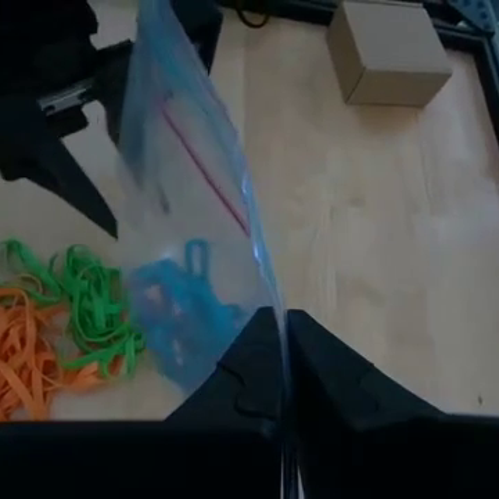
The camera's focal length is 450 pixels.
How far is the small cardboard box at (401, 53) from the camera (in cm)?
48.5
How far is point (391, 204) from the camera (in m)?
0.455
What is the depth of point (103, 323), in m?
0.328
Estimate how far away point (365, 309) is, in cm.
40.0
